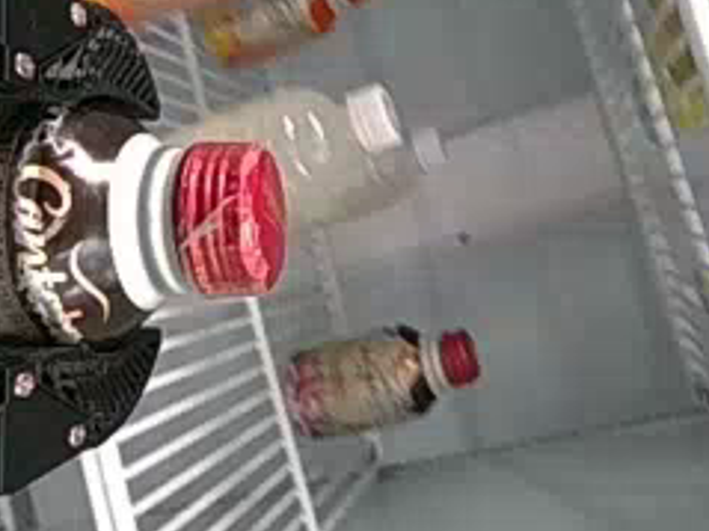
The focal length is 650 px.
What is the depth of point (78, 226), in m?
0.145
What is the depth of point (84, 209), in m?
0.146
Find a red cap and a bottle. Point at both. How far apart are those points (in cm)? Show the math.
Red cap: pixel (229, 194), depth ≈ 15.6 cm
Bottle: pixel (366, 381), depth ≈ 42.0 cm
Difference in the image plane ≈ 11.6 cm
Depth difference = 42.0 - 15.6 = 26.4 cm
Distance = √(difference in the image plane² + depth difference²) = √(11.6² + 26.4²) = 28.8 cm
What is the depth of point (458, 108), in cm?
58.1
